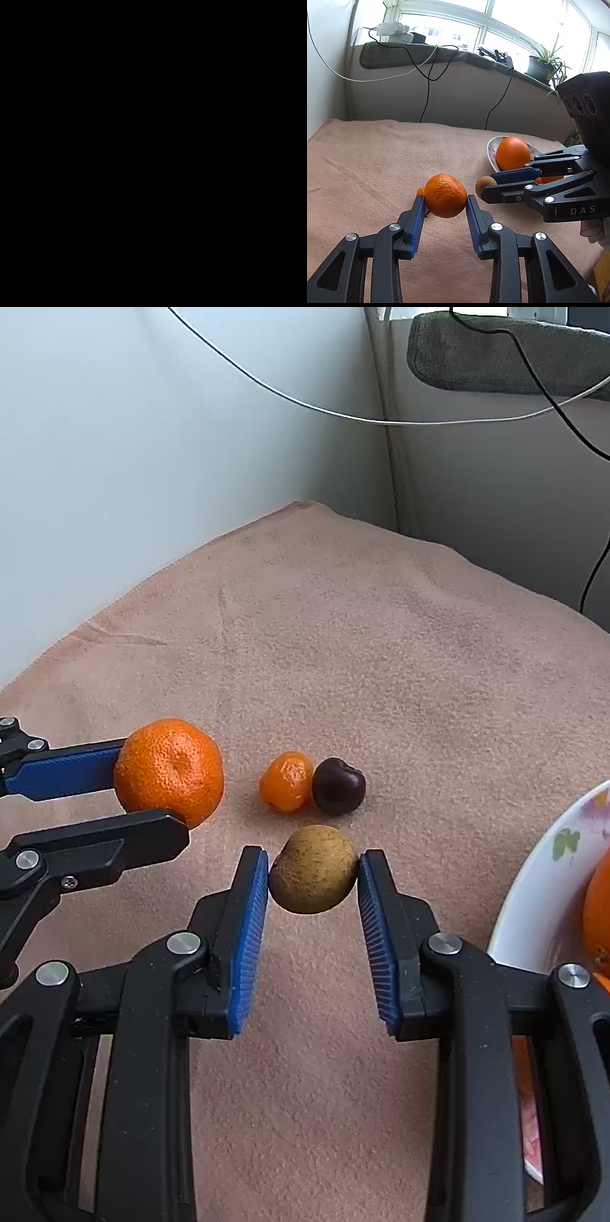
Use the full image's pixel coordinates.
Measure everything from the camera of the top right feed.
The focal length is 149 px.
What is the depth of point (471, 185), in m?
0.228
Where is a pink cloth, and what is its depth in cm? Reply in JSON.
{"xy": [364, 173], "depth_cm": 19.8}
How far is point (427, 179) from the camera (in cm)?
21.9
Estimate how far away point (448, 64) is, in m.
0.360
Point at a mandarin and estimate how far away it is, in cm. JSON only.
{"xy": [445, 198], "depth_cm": 10.5}
